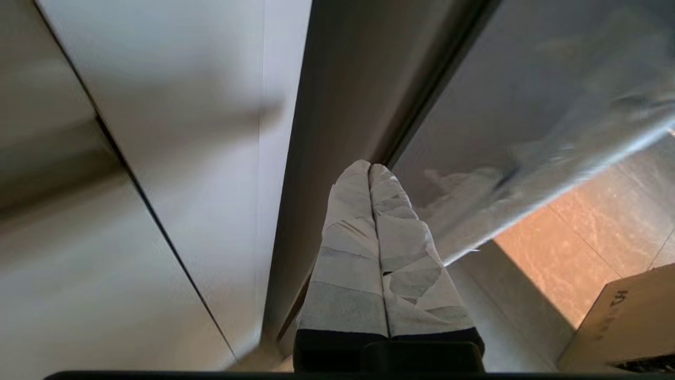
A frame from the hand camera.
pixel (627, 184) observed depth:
164 centimeters
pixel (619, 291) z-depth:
123 centimeters
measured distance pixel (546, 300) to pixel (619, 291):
25 centimeters
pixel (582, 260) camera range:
139 centimeters
